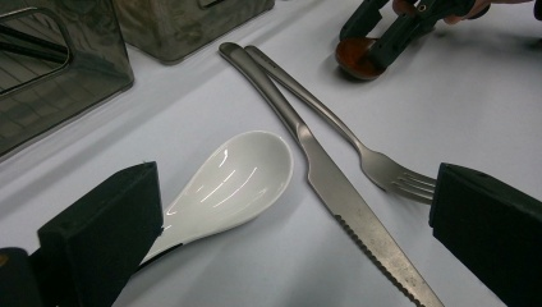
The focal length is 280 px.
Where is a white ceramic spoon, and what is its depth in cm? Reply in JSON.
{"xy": [238, 183], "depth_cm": 13.9}
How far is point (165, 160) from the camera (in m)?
0.154
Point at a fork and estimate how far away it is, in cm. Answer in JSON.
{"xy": [394, 178], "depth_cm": 16.0}
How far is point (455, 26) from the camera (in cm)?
30.8
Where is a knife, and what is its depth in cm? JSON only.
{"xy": [349, 207], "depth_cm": 14.5}
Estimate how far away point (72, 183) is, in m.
0.139
